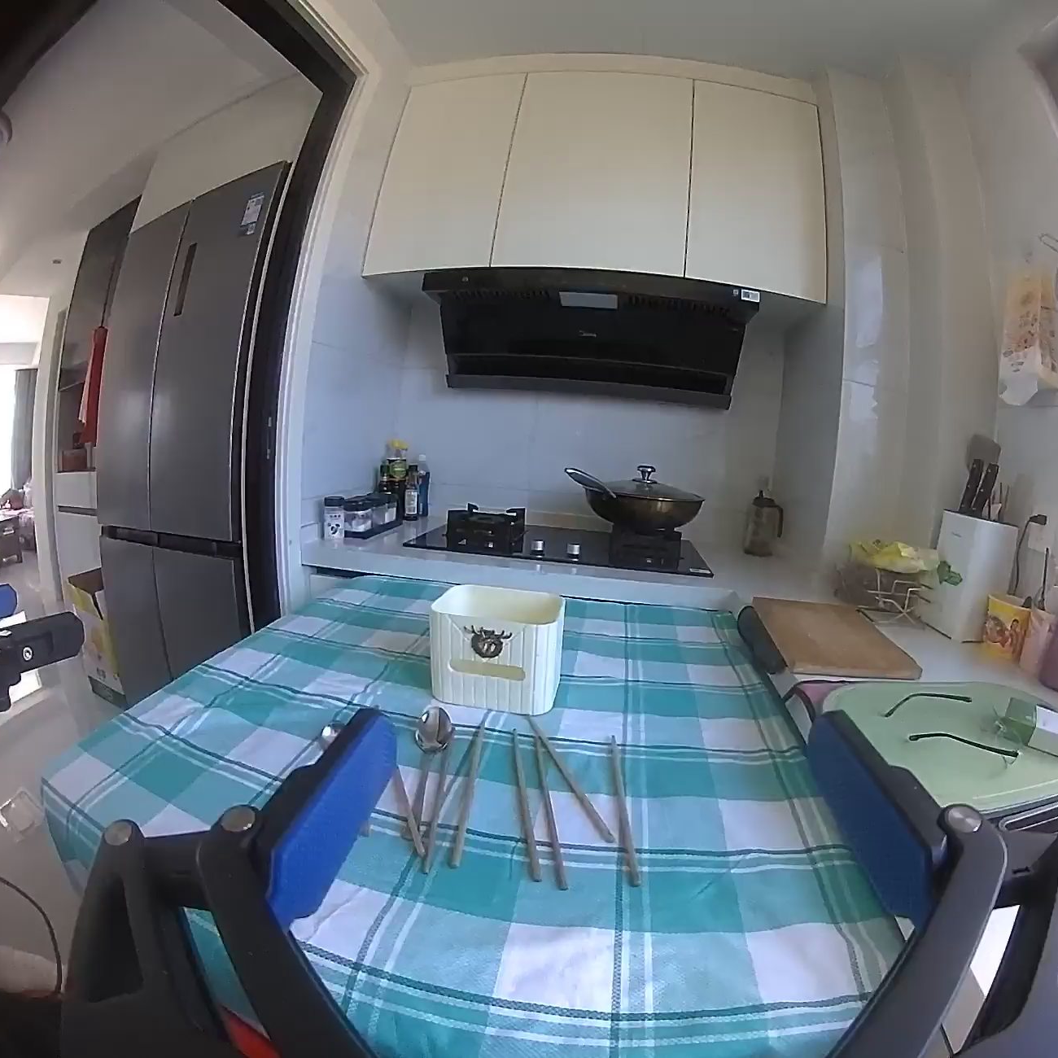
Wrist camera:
<question>Not the length, the width: how wide is the cream ribbed utensil box @ column 496, row 640 in centimetres?</question>
<answer>16.4</answer>
<question>Estimate the distance between the camera and the wooden cutting board @ column 818, row 637. (Unit: centimetres)</question>
<answer>73.7</answer>
<question>How far from the camera would you say the cream ribbed utensil box @ column 496, row 640 is in centimetres?</question>
<answer>58.5</answer>
